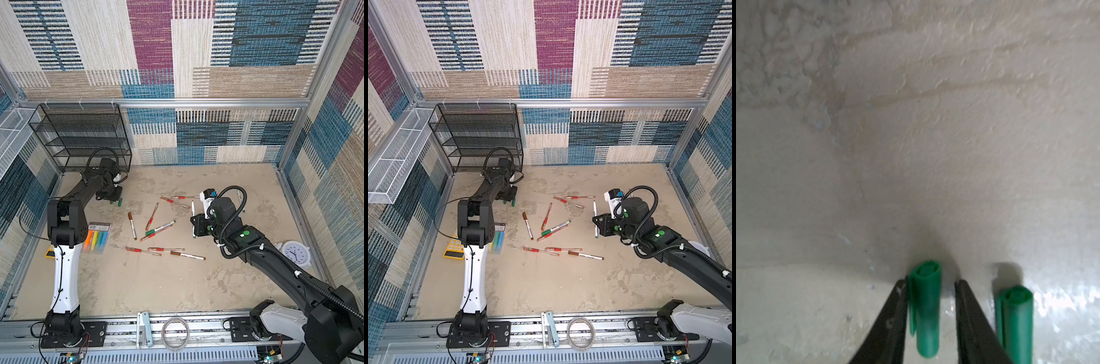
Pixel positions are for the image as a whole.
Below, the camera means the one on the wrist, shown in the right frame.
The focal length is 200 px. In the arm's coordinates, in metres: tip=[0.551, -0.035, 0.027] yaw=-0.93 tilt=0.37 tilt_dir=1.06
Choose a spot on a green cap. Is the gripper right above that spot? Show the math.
Green cap: pixel (925, 308)
Spot straight below the gripper: (933, 292)
Error right in the picture ≈ -0.002 m
Error up in the picture ≈ -0.005 m
Picture right, in the arm's axes = (cos(yaw), sin(yaw)) = (cos(-0.93), sin(-0.93)) = (0.598, -0.802)
Picture up, in the arm's axes = (-sin(yaw), cos(yaw)) = (0.802, 0.598)
Move = error right × picture right + error up × picture up = -0.002 × (0.598, -0.802) + (-0.005) × (0.802, 0.598) = (-0.005, -0.001) m
Goal = tip + move = (0.551, -0.035) + (-0.005, -0.001) = (0.546, -0.036) m
Distance to move = √((-0.005)² + (-0.001)²) = 0.005 m
Lined up (within 0.02 m)? 0.005 < 0.02, so yes
